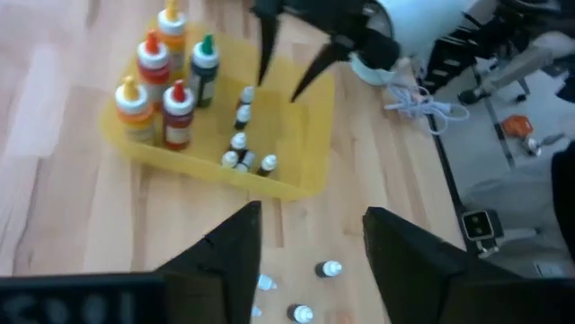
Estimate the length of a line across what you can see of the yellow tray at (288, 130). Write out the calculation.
Real span ≈ 19.2 cm
Opposite edges: (205, 178), (240, 40)
Span in pixels = √((240 − 205)² + (178 − 40)²) = 142 px
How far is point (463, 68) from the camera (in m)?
0.74
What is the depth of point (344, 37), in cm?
28.7
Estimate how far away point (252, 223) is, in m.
0.08
